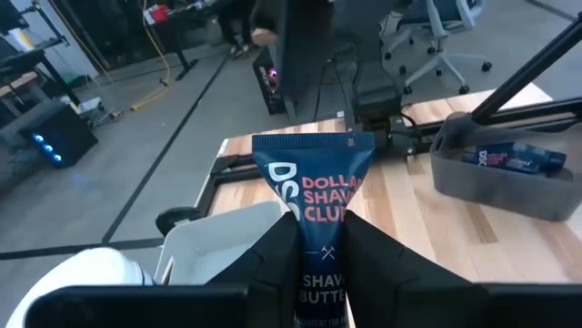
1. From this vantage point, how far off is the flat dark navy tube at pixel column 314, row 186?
0.097 m
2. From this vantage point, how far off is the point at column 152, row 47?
4.432 m
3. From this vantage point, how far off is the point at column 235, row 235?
0.503 m
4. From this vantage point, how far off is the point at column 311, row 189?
0.097 m
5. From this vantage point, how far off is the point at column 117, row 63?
4.619 m
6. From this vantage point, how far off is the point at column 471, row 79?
2.199 m
